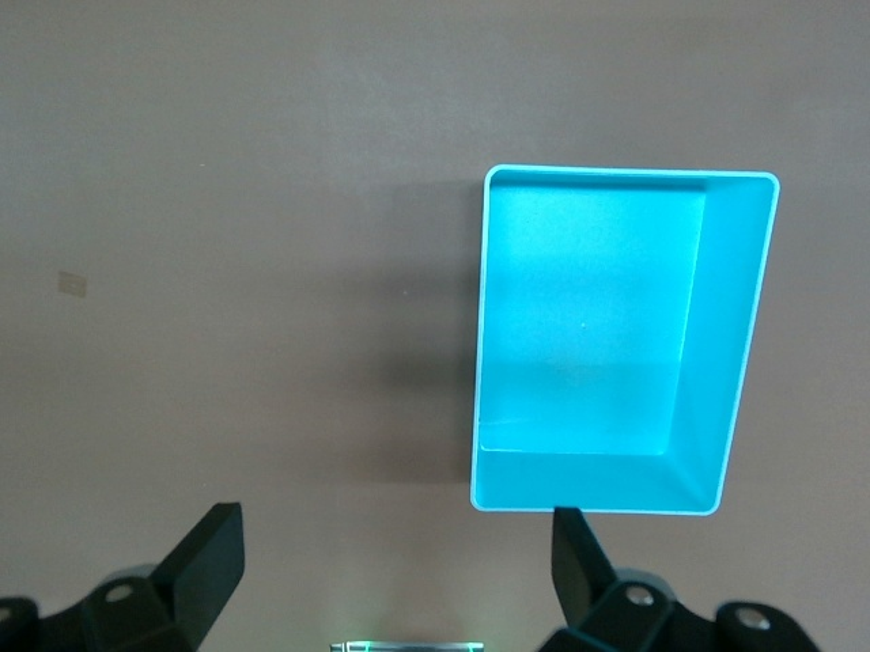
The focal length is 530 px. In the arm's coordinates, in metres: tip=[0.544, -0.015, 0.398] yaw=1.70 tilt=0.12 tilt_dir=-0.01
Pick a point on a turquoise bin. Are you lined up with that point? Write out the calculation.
Turquoise bin: pixel (620, 275)
Going straight down, the gripper lands at: (430, 296)
Gap right in the image ≈ 0.197 m
Gap up in the image ≈ 0.021 m
Image right, in the arm's axes = (cos(yaw), sin(yaw)) = (cos(1.70), sin(1.70)) = (-0.129, 0.992)
Image up, in the arm's axes = (-sin(yaw), cos(yaw)) = (-0.992, -0.129)
Move = gap right × image right + gap up × image up = 0.197 × (-0.129, 0.992) + 0.021 × (-0.992, -0.129) = (-0.046, 0.193) m
Target = tip + move = (0.544, -0.015) + (-0.046, 0.193) = (0.498, 0.178) m
Distance to move = √((-0.046)² + 0.193²) = 0.198 m
Lined up (within 0.02 m)? 0.198 ≥ 0.02, so no
